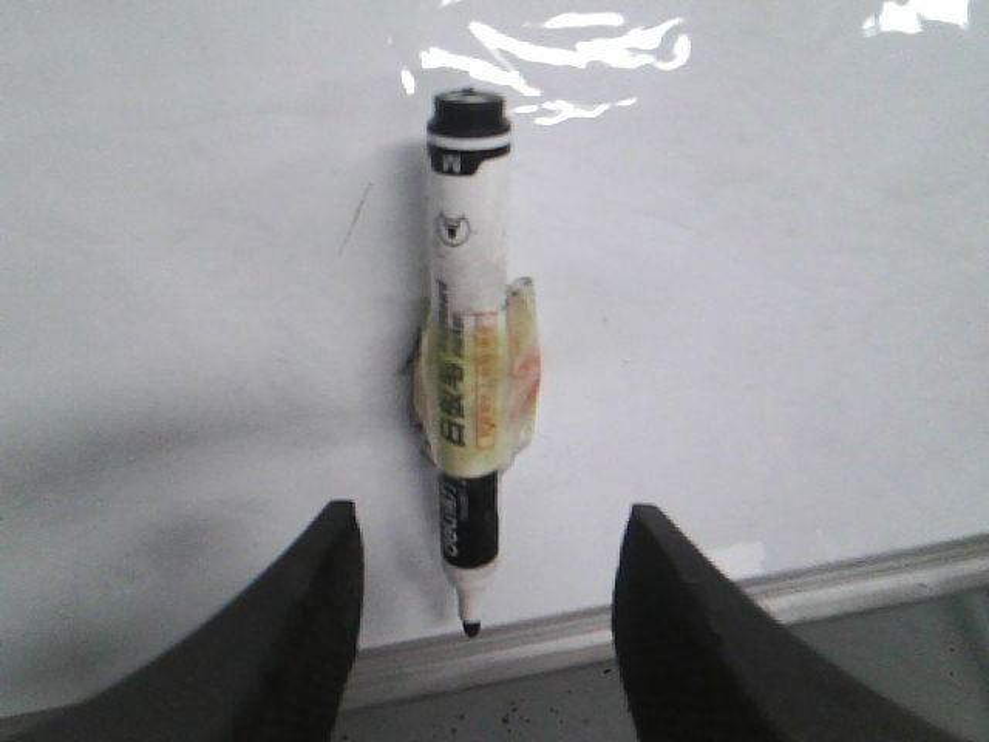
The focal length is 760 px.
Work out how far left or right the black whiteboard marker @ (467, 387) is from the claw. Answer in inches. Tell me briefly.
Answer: From here, 0.2 in left.
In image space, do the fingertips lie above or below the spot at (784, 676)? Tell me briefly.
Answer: The fingertips appear above the spot at (784, 676) in the picture.
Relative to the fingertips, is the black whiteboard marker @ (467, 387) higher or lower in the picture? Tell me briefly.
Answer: In the picture, the black whiteboard marker @ (467, 387) appears higher than the fingertips.
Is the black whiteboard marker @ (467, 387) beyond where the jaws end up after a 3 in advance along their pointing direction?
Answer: no
